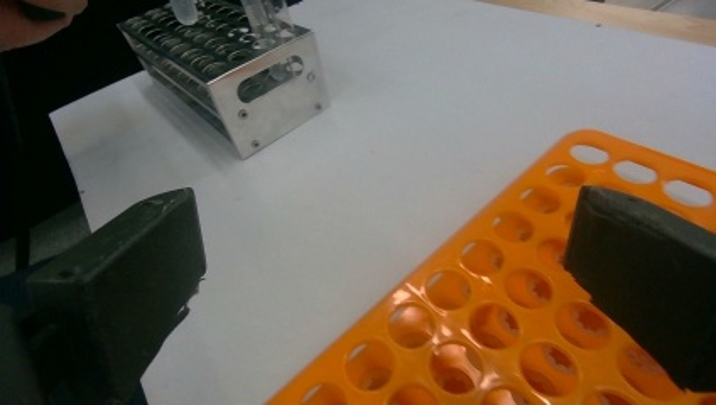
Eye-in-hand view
Q1. Tell me which of the metal rack at [245, 71] and the spot at pixel [681, 203] sits nearer to the lens. Return JSON.
A1. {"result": "spot at pixel [681, 203]"}

Q2. Tell me which of the spot at pixel [188, 257] and the spot at pixel [242, 78] sits nearer to the lens. Return JSON.
A2. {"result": "spot at pixel [188, 257]"}

Q3. Tell me which of the spot at pixel [661, 301] and the spot at pixel [520, 194] sits nearer to the lens. Return JSON.
A3. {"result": "spot at pixel [661, 301]"}

Q4. Tell me which of the spot at pixel [439, 203] and the spot at pixel [414, 118] sits nearer to the lens. Return JSON.
A4. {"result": "spot at pixel [439, 203]"}

Q5. Estimate how far the metal rack at [245, 71] lies from the spot at pixel [681, 203] in the physical scene. Give it in inches. Return JSON.
A5. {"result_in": 11.2}

Q6. Estimate the distance that separates the spot at pixel [242, 78] and the spot at pixel [661, 301]. Give it in inches. Return JSON.
A6. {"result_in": 11.2}

Q7. Find the real distance, not the image one, between the spot at pixel [520, 194] and the spot at pixel [188, 257]. Give it in inches. Return JSON.
A7. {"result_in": 6.1}

